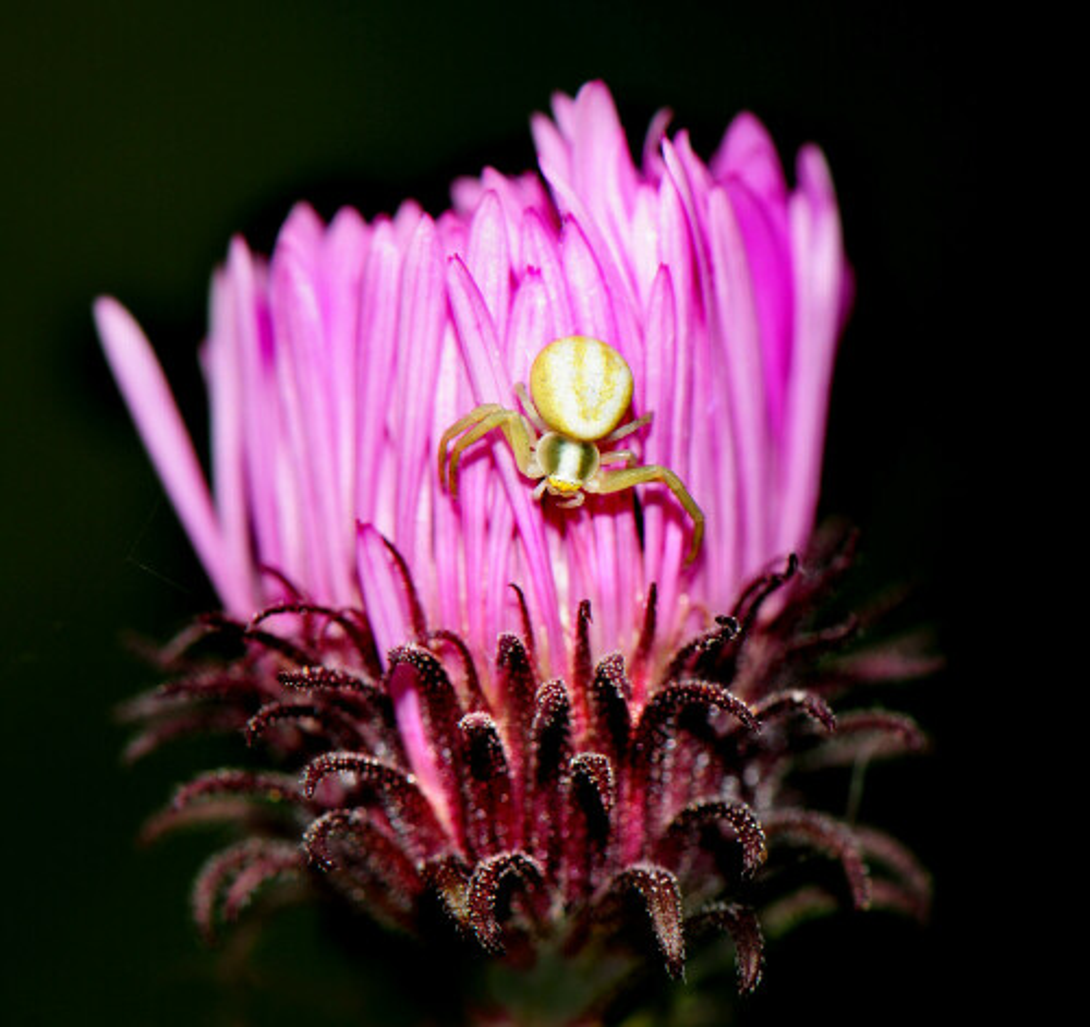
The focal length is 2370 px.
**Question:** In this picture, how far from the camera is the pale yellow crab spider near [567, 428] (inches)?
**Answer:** roughly 1.5 inches

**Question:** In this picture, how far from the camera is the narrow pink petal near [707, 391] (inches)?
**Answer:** roughly 1.6 inches

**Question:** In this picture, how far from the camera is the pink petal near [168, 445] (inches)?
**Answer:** roughly 1.8 inches

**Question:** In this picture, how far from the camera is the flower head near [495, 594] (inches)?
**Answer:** roughly 1.6 inches

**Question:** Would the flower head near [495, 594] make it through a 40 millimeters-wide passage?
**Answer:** yes

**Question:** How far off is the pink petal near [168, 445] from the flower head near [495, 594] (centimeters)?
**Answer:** roughly 0.9 centimeters

